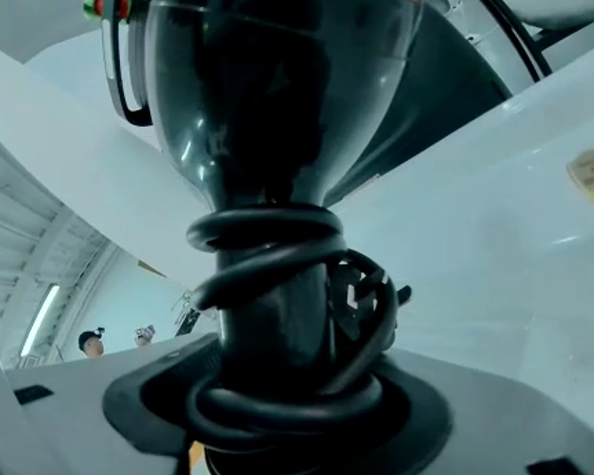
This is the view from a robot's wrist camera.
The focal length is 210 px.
Q1. depth of pixel 119,322
In m, please. Just the number.
A1. 2.91

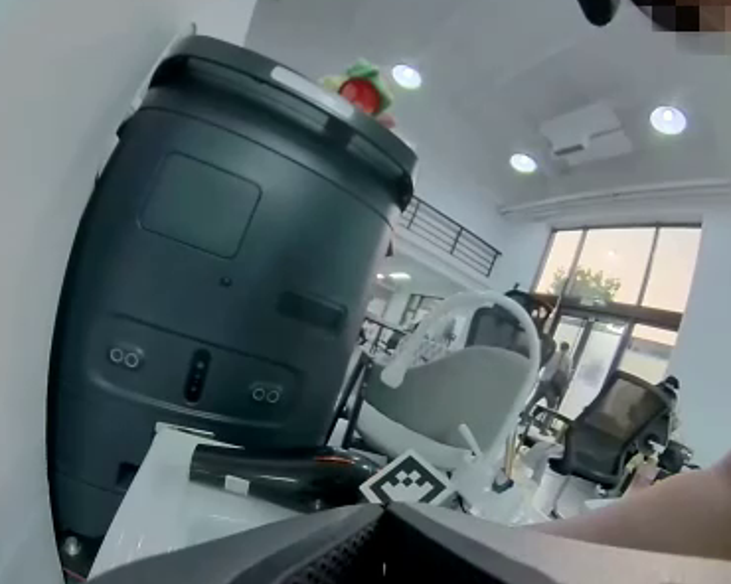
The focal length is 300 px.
Q2. depth of the dark grey machine at pixel 230,300
In m, please. Just the number.
A2. 0.46

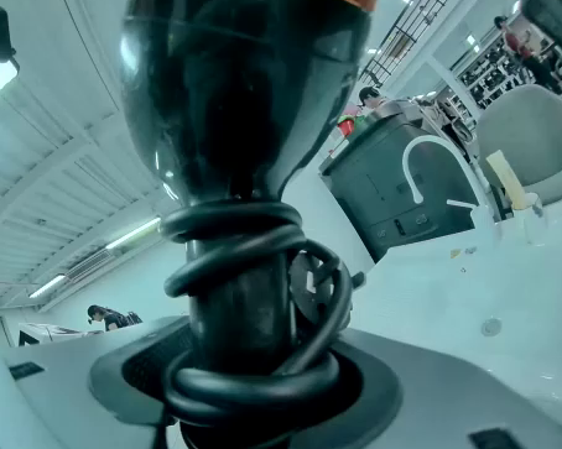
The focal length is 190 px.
Q3. depth of pixel 358,228
In m, please. Just the number.
A3. 1.11

